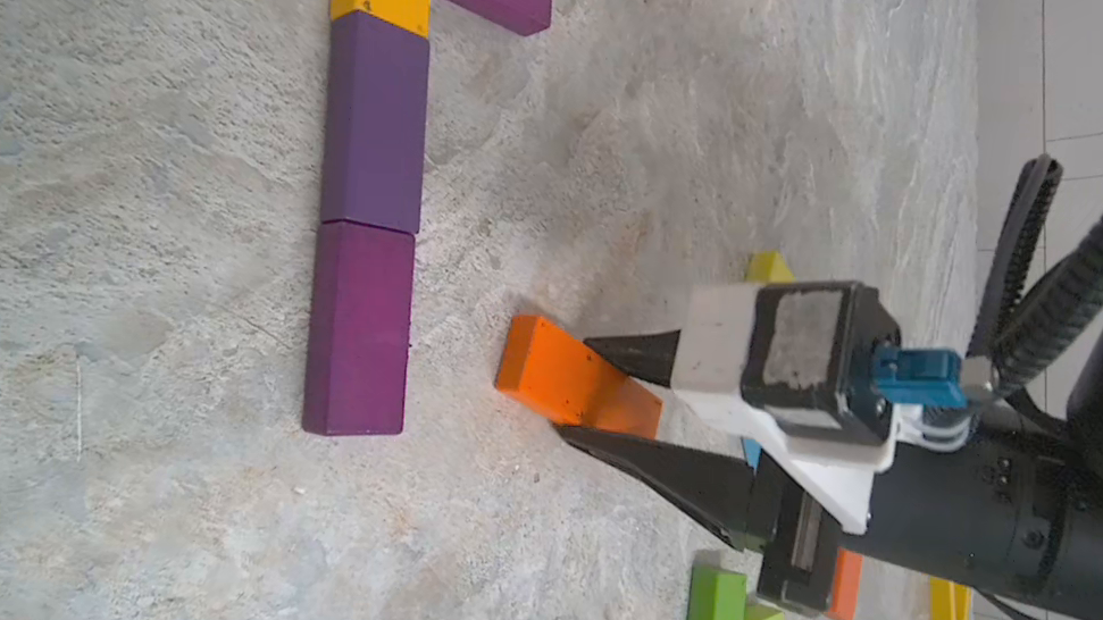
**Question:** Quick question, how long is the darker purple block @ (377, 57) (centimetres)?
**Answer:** 5.9 cm

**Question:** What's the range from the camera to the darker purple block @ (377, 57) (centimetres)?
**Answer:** 23.1 cm

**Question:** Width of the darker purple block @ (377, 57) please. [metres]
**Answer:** 0.030 m

